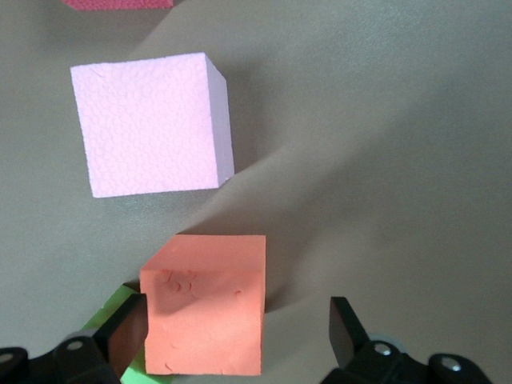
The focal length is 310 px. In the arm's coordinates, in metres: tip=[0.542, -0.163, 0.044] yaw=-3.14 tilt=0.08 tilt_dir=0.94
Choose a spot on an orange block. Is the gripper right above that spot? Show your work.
Orange block: pixel (203, 282)
Going straight down, the gripper lands at: (239, 312)
Offset right in the image ≈ -0.016 m
Offset up in the image ≈ 0.021 m
Image right, in the arm's axes = (cos(yaw), sin(yaw)) = (cos(-3.14), sin(-3.14)) = (-1.000, -0.002)
Image up, in the arm's axes = (-sin(yaw), cos(yaw)) = (0.002, -1.000)
Move = offset right · image right + offset up · image up = -0.016 · (-1.000, -0.002) + 0.021 · (0.002, -1.000) = (0.016, -0.021) m
Target = tip + move = (0.542, -0.163) + (0.016, -0.021) = (0.558, -0.184) m
Length of the move = √(0.016² + (-0.021)²) = 0.026 m
Lined up (within 0.02 m)? 0.026 ≥ 0.02, so no
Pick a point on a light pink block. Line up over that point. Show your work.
Light pink block: pixel (154, 115)
Going straight down, the gripper lands at: (239, 312)
Offset right in the image ≈ -0.033 m
Offset up in the image ≈ 0.101 m
Image right, in the arm's axes = (cos(yaw), sin(yaw)) = (cos(-3.14), sin(-3.14)) = (-1.000, -0.002)
Image up, in the arm's axes = (-sin(yaw), cos(yaw)) = (0.002, -1.000)
Move = offset right · image right + offset up · image up = -0.033 · (-1.000, -0.002) + 0.101 · (0.002, -1.000) = (0.033, -0.101) m
Target = tip + move = (0.542, -0.163) + (0.033, -0.101) = (0.575, -0.264) m
Length of the move = √(0.033² + (-0.101)²) = 0.106 m
Already lined up (within 0.02 m)? 0.106 ≥ 0.02, so no
